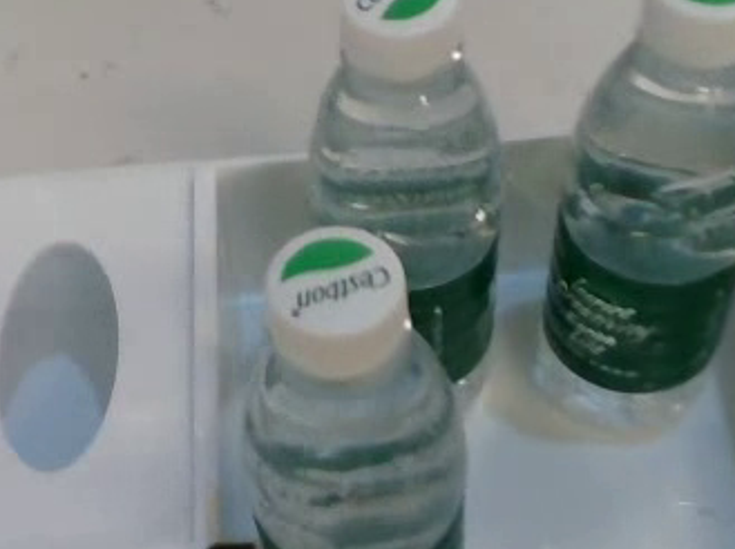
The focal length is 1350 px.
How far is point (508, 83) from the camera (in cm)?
59.4
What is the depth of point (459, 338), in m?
0.439
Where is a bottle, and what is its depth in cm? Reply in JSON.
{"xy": [405, 155], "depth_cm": 37.9}
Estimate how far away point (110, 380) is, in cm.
43.0
